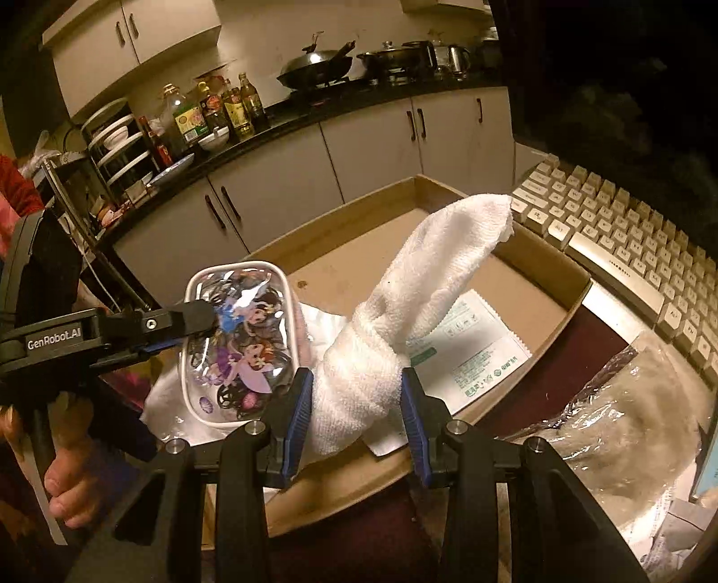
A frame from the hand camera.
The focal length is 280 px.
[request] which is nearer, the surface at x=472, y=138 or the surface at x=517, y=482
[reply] surface at x=517, y=482
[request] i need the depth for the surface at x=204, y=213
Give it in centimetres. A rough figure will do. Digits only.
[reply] 67
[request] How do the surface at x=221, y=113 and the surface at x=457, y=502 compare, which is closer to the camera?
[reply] surface at x=457, y=502
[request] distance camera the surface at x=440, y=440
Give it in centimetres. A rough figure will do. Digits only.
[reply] 8
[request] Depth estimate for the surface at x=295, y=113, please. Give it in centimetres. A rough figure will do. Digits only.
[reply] 73
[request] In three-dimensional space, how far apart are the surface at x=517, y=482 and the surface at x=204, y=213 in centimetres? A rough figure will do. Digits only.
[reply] 83
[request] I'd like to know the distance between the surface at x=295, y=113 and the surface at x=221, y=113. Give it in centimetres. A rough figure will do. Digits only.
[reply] 29
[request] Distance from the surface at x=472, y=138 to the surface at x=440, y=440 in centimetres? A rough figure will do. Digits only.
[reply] 136
